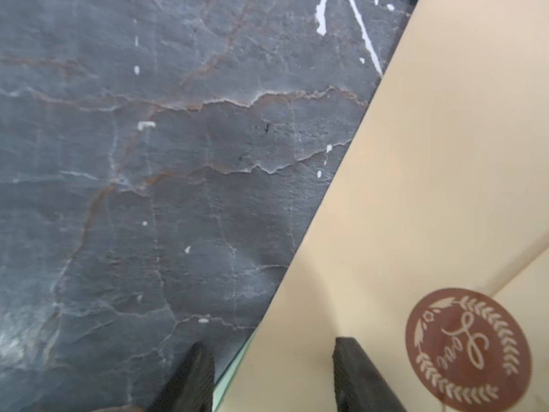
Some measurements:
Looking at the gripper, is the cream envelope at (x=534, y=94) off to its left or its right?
Right.

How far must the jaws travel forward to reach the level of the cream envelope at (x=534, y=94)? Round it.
2 in.

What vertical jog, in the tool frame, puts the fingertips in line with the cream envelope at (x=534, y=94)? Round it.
Up 3 in.

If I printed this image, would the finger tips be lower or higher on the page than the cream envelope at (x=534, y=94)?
Lower.

